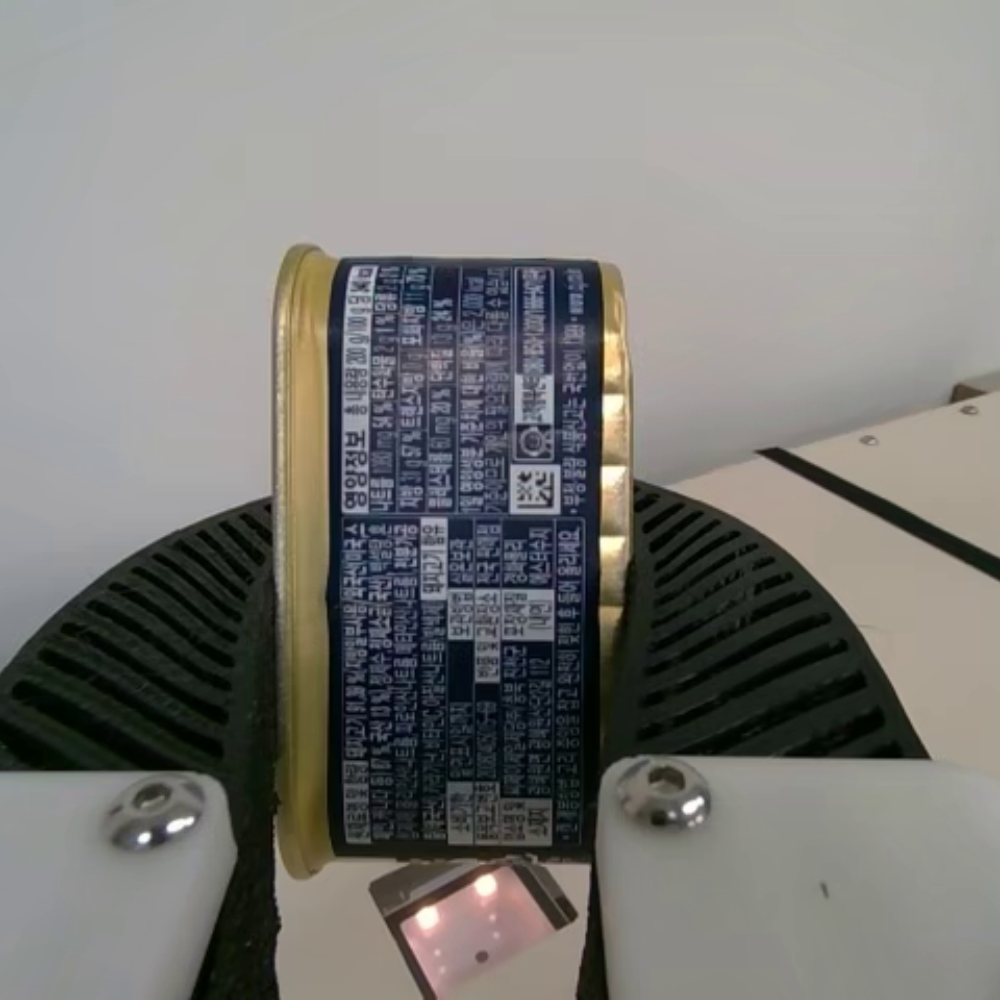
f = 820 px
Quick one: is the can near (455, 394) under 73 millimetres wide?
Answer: Yes
